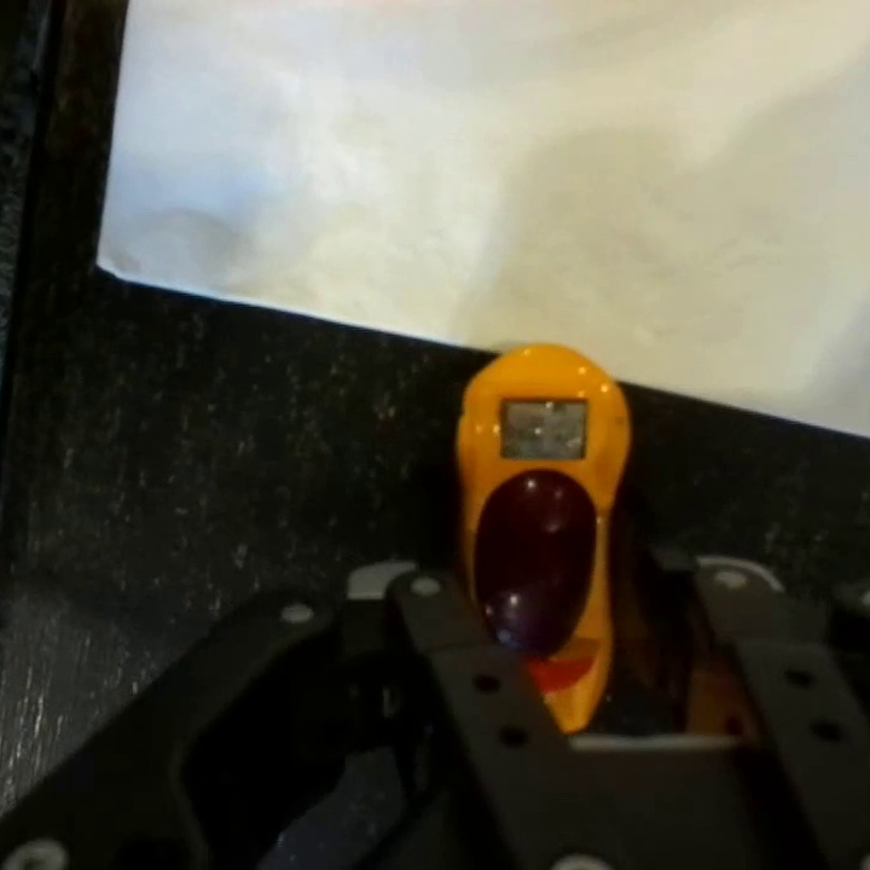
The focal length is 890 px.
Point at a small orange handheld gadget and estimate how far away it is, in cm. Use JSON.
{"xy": [544, 433], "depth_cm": 15.5}
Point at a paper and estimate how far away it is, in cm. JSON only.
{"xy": [732, 191], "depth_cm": 15.5}
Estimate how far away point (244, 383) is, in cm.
16.3
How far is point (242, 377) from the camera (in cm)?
16.3
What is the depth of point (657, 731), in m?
0.186
